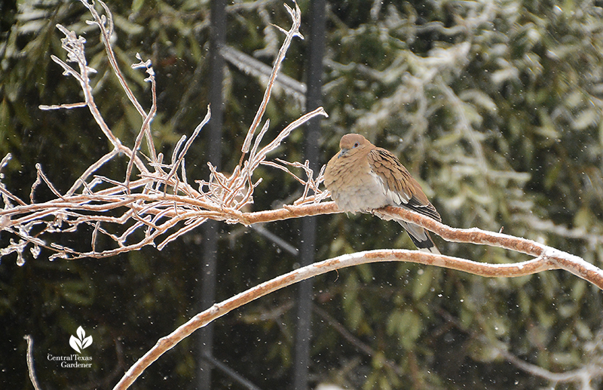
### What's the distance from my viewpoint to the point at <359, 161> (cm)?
about 112.5 centimeters

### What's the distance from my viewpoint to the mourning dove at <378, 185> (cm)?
about 110.2 centimeters

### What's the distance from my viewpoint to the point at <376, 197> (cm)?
about 110.7 centimeters

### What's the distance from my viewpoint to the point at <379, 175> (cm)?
about 110.7 centimeters

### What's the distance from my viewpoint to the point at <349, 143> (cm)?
about 114.2 centimeters

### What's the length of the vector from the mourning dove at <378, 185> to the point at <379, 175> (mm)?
about 16 millimeters

